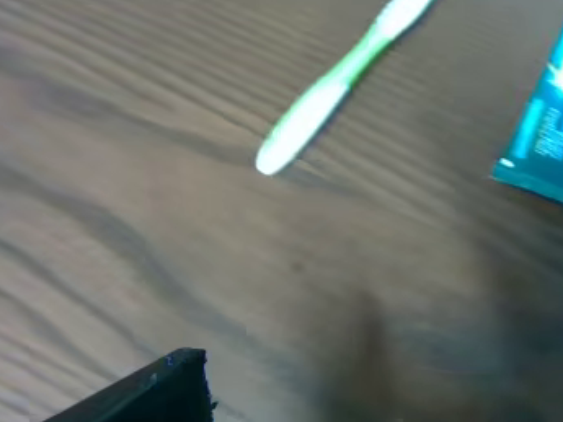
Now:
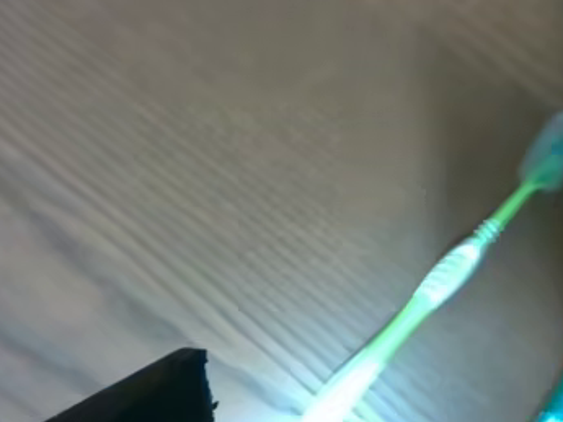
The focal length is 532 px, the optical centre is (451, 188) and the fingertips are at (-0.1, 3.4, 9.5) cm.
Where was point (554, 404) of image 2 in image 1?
[538, 89]
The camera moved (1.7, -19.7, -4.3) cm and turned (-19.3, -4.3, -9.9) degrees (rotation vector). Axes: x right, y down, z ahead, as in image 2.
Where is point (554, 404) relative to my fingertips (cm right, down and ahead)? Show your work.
Match in image 1: (538, 89)
Lens distortion: small
With the camera's turn undone = (538, 89) rotated by (19.3, 4.3, 9.9) degrees = (629, -96)
Parallax in y = -96 − 404 = -500 px
Pixels from centre = -96 − 188 = -284 px
Depth = (focal length × move down − pixels from centre × move ahead) / parallax = (532 × (-19.7) − (-284) × (-4.3)) / (-500) = (-10480.4 − 1221.2) / (-500) = -11701.6 / (-500) = 23.4 cm
Right of the camera = (x − centre x) × depth / focal length = (554 − 451) × 23.4 / 532 = 4.5 cm
Down from the camera = (y − centre y) × depth / focal length = (404 − 188) × 23.4 / 532 = 9.5 cm
Offset = (right, down, depth) − fingertips = (4.5, 9.5, 23.4) − (-0.1, 3.4, 9.5) = (4.6, 6.1, 13.9) cm
Would closing now pinch that exact spot? no
